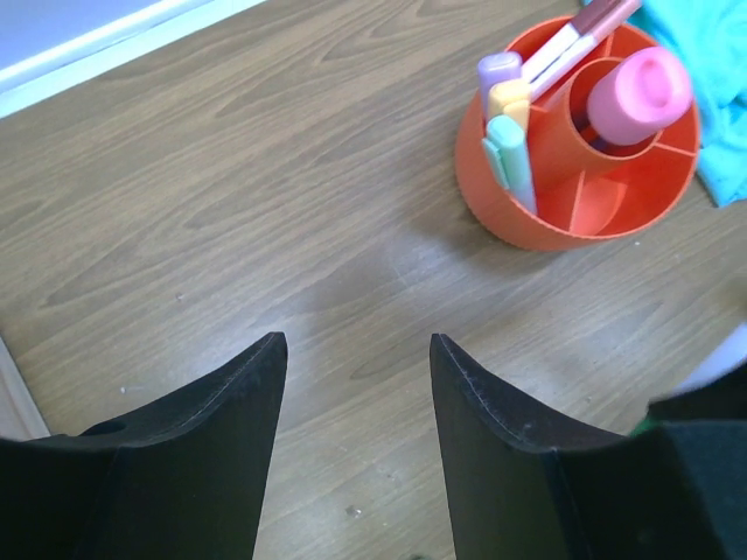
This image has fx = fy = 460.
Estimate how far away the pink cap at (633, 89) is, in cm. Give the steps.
Actual size ≈ 4.1 cm
Edges: (618, 64), (658, 130)
Size in pixels = √((658 - 618)² + (130 - 64)²) = 77 px
Distance from the camera = focal length · actual size / size in pixels = 460 · 4.1 / 77 = 24.5 cm
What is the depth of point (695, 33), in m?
0.390
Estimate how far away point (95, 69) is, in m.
0.364
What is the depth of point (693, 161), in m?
0.299
